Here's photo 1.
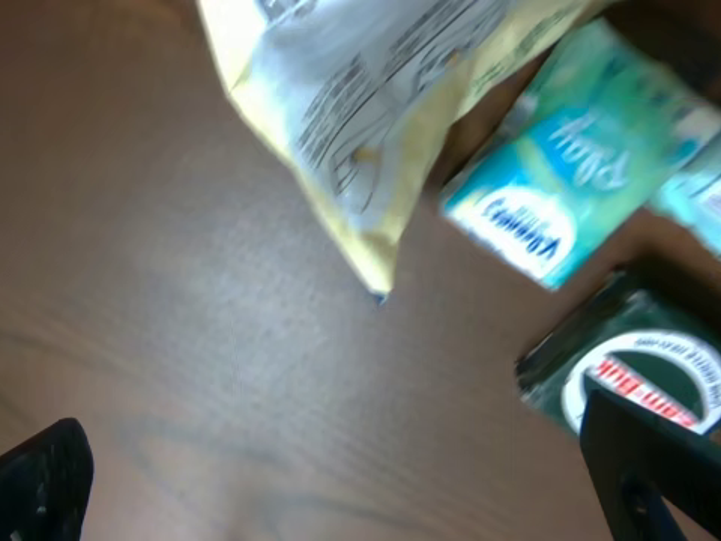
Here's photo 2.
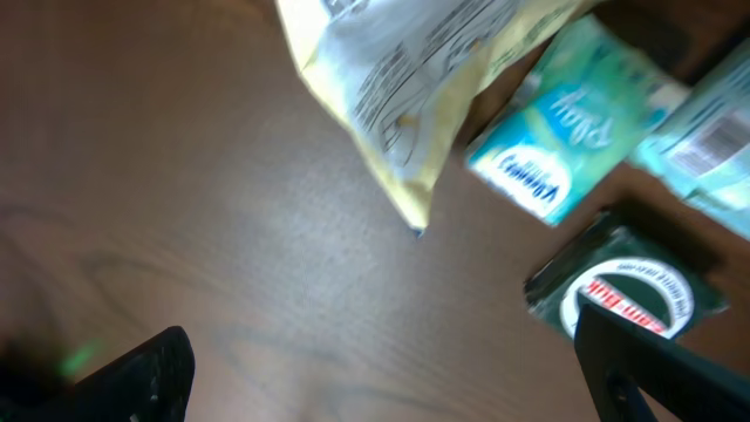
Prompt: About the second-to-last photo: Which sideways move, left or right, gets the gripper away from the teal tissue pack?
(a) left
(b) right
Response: a

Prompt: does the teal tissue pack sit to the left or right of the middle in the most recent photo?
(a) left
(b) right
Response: b

